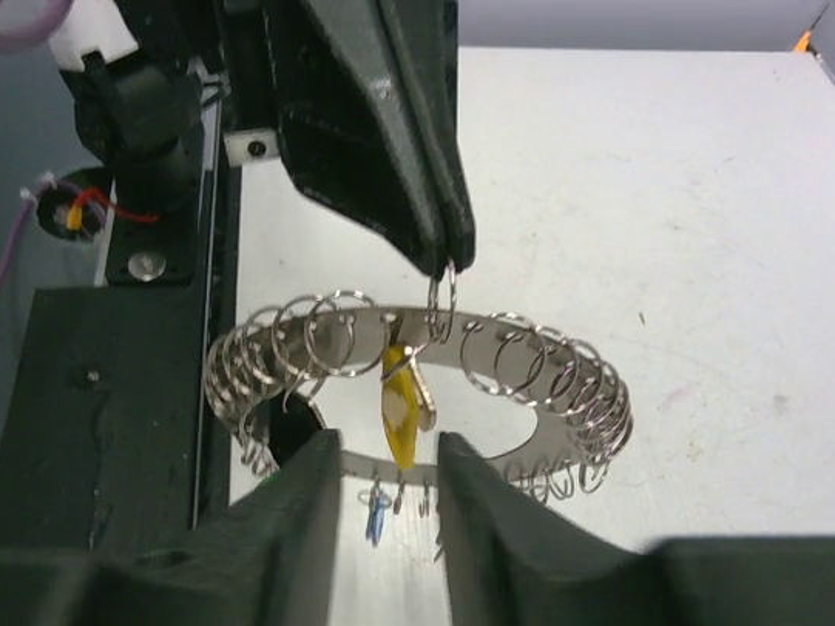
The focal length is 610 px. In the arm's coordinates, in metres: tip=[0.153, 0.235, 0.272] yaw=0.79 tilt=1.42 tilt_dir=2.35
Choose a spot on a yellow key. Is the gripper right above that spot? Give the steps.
Yellow key: at (400, 397)
Going straight down, the gripper lands at: (352, 624)
Gap right in the picture ≈ 0.004 m
Gap up in the picture ≈ 0.016 m
Picture right, in the arm's axes = (cos(yaw), sin(yaw)) = (cos(0.79), sin(0.79)) = (0.704, 0.710)
Picture up, in the arm's axes = (-sin(yaw), cos(yaw)) = (-0.710, 0.704)
Move = gap right * picture right + gap up * picture up = 0.004 * (0.704, 0.710) + 0.016 * (-0.710, 0.704) = (-0.009, 0.014) m
New position = tip + move = (0.153, 0.235) + (-0.009, 0.014) = (0.144, 0.249) m
Distance to move = sqrt((-0.009)^2 + 0.014^2) = 0.017 m
Lined up (within 0.02 m)? 0.017 < 0.02, so yes
